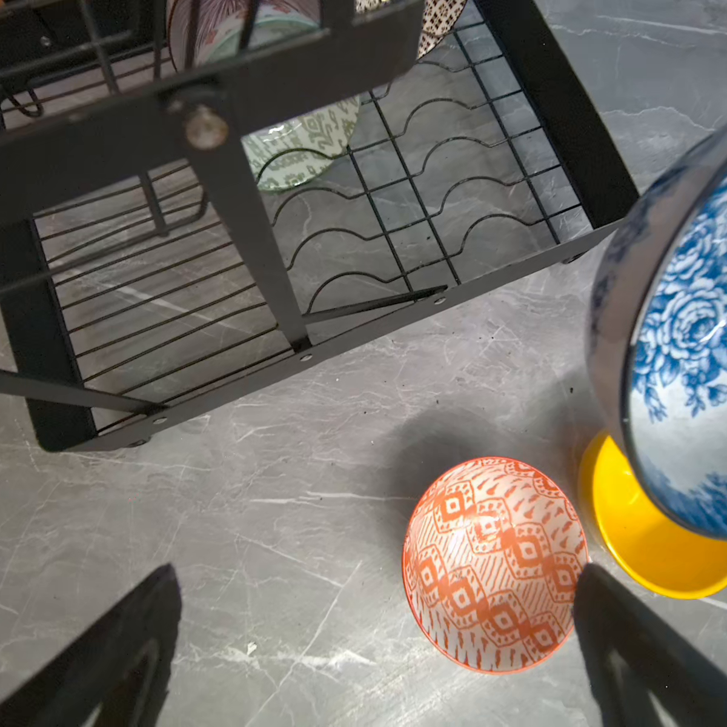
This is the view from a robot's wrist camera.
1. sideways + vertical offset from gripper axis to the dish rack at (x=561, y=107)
Right by 0.144m and up by 0.107m
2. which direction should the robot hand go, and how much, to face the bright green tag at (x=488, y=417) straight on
This image doesn't seem to have a bright green tag in it.
